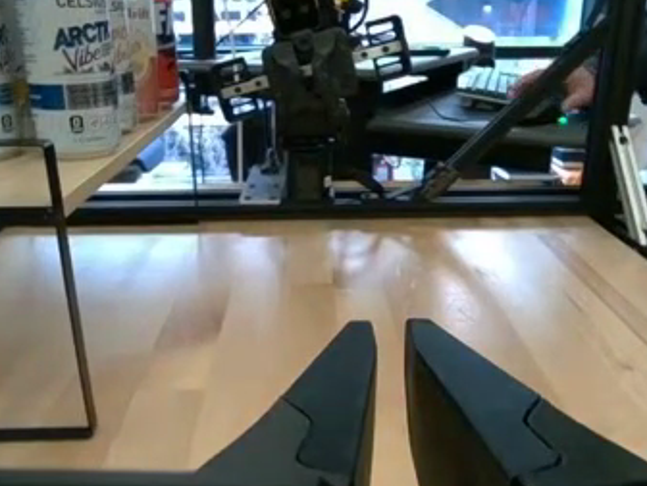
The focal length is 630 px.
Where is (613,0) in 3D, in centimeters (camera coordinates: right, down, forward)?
(32.0, -26.7, 67.9)

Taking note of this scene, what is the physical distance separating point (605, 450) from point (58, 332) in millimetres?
499

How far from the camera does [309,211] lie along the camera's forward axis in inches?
29.83

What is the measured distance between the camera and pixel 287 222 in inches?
29.27

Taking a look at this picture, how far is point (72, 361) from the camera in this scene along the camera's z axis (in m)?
0.46

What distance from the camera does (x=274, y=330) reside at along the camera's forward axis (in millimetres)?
498

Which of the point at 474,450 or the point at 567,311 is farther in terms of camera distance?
the point at 567,311

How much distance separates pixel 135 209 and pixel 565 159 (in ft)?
2.10

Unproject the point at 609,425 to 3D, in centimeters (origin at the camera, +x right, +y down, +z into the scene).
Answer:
(17.7, 11.3, 38.4)

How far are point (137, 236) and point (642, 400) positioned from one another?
52.4cm

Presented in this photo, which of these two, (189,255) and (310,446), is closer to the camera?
(310,446)

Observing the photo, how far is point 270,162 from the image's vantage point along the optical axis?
90.2 cm

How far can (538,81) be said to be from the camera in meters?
0.71

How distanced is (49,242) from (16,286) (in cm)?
11.8

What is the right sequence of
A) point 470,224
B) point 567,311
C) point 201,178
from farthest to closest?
point 201,178 > point 470,224 > point 567,311

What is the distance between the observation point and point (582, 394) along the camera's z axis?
41.5cm

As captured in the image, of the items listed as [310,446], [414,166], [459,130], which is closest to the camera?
[310,446]

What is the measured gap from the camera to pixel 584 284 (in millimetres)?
580

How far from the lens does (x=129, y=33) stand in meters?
0.51

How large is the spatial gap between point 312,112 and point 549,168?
445 mm

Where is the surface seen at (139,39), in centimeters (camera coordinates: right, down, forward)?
(-15.7, -17.4, 53.1)

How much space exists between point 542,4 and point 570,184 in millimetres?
3148
